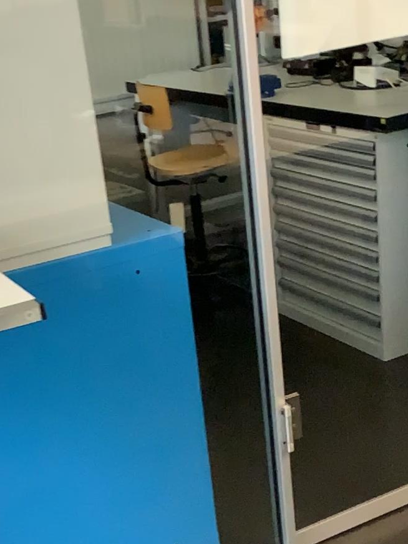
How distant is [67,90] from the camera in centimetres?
202

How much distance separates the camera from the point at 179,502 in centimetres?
241

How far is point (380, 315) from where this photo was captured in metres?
3.70

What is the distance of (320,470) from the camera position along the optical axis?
115 inches

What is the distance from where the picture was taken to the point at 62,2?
6.49ft

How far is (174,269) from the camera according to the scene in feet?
7.48

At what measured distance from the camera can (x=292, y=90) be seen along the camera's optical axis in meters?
3.77

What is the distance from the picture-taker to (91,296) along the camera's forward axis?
216 centimetres

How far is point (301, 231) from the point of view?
389 centimetres

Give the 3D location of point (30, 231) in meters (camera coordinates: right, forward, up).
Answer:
(-0.36, 2.06, 0.08)
